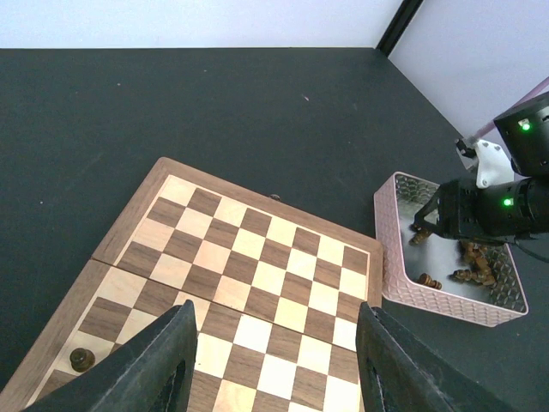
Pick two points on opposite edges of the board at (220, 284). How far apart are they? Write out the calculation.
True size ≈ 30.3 cm
Edges: (75, 283), (380, 287)
Size in pixels = √((380 − 75)² + (287 − 283)²) = 305 px
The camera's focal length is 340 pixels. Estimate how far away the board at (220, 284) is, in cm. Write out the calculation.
Depth = focal length × true size ÷ size in pixels = 340 × 30.3 ÷ 305 = 33.8 cm
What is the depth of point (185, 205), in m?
0.36
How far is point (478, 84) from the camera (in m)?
0.69
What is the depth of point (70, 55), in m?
0.47
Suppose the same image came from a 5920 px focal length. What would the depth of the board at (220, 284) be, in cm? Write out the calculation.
Depth = focal length × true size ÷ size in pixels = 5920 × 30.3 ÷ 305 = 588.1 cm
